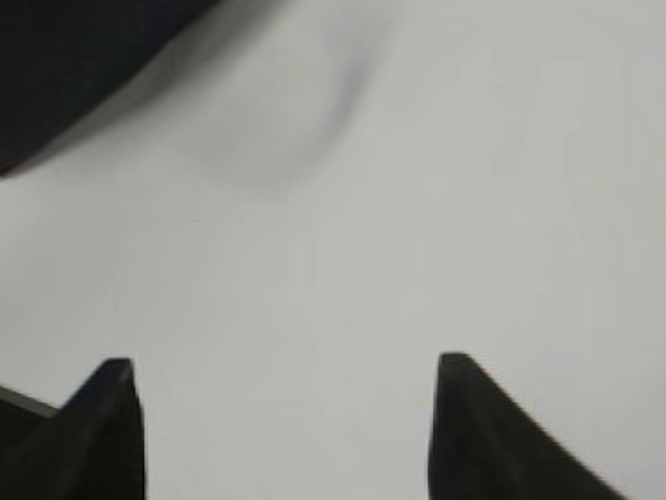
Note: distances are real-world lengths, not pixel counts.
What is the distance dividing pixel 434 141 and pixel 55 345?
21.4 cm

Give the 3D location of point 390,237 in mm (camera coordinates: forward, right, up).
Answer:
(425, 28, 6)

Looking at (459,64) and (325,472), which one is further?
(459,64)

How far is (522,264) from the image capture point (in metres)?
0.42

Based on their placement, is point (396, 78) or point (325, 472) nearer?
point (325, 472)

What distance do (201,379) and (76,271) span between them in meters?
0.08

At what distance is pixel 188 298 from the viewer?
0.40m

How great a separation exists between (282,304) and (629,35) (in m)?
0.26

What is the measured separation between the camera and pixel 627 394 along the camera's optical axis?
385 mm

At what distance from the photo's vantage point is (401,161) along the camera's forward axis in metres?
0.45

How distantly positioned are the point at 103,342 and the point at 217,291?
55mm

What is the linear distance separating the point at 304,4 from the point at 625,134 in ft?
0.64

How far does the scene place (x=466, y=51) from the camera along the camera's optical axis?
0.50m

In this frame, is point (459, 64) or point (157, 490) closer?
point (157, 490)

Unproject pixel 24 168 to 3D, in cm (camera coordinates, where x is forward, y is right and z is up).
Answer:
(44.0, -15.5, 4.1)

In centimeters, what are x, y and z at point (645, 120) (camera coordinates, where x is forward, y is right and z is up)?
(47.4, 16.3, 6.8)

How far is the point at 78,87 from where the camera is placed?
1.442 ft

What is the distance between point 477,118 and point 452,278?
10.2 centimetres

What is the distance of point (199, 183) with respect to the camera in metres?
0.44

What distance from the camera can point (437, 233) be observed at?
428mm

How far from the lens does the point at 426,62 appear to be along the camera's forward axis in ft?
1.61
